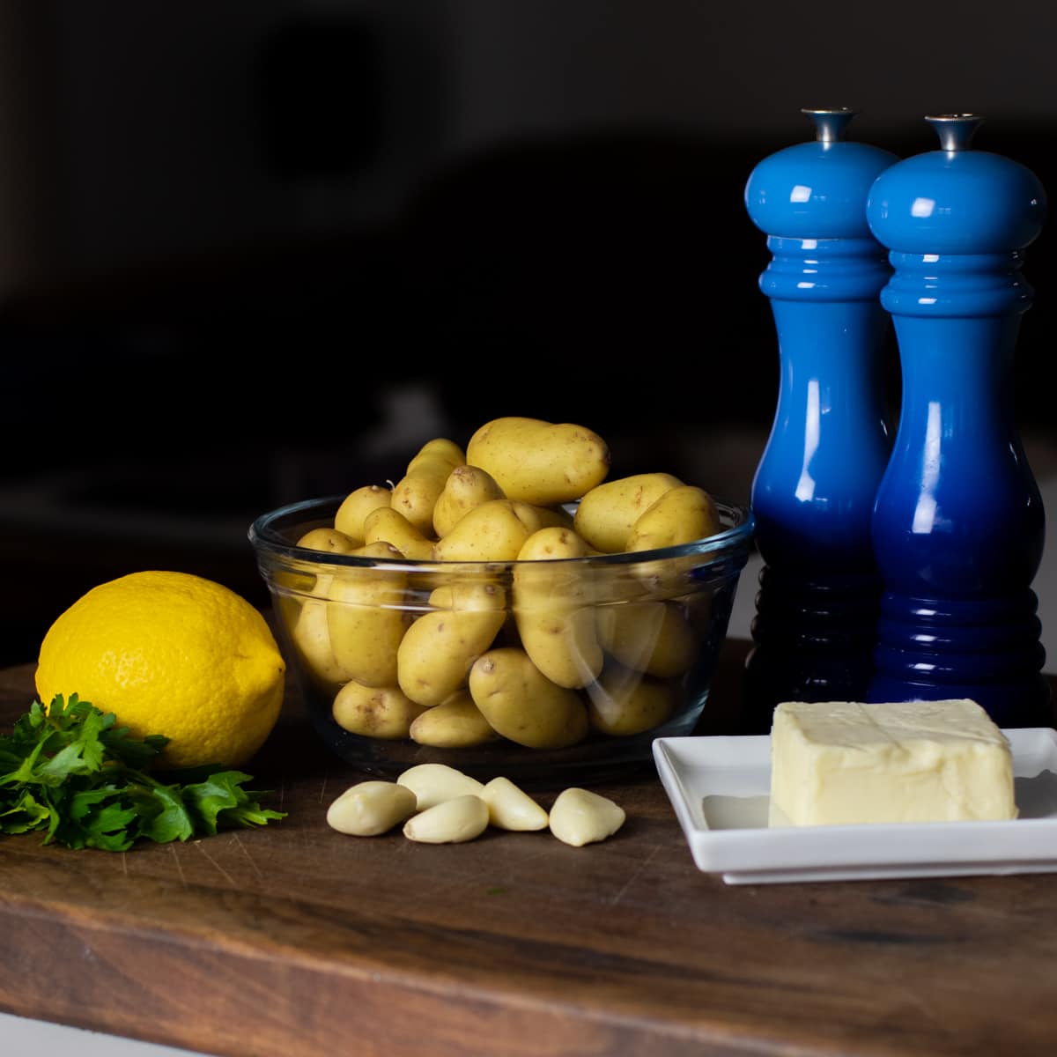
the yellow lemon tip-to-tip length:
79 mm
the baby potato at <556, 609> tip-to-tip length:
51 mm
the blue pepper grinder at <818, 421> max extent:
204 mm
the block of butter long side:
71 mm
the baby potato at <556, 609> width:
25 mm
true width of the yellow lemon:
55 mm
